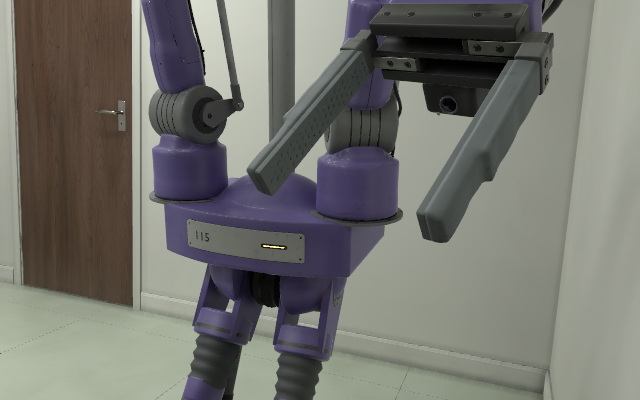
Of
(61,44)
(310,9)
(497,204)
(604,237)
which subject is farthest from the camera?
(61,44)

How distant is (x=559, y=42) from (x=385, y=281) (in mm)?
1157

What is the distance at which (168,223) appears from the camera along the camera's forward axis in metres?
1.007

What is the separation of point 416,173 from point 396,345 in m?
0.751

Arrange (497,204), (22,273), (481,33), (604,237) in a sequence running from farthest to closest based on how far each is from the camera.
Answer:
(22,273) → (497,204) → (604,237) → (481,33)

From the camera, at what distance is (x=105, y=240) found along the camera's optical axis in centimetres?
278.2

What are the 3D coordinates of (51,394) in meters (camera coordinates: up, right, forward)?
(-0.705, -0.973, 1.892)

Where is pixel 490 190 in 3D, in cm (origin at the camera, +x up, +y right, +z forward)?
(3.8, 67.3, 206.1)

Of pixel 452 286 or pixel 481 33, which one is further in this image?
pixel 452 286

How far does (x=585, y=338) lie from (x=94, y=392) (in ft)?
5.432

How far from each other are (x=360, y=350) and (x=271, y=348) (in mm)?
402

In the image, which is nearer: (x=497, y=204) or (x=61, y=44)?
(x=497, y=204)

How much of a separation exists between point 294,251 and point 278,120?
0.269m

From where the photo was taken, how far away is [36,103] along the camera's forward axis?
283.5 centimetres

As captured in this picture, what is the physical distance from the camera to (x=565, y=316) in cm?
175.3

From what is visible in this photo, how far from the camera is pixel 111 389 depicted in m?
1.946

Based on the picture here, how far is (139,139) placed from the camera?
2.606 metres

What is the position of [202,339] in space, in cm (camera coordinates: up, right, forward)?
(-27.5, -23.2, 102.9)

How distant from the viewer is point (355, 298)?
231.7cm

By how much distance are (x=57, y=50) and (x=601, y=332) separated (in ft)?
9.099

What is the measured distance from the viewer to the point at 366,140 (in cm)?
87.3

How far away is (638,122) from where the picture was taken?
986mm

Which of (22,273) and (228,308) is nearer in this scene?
(228,308)
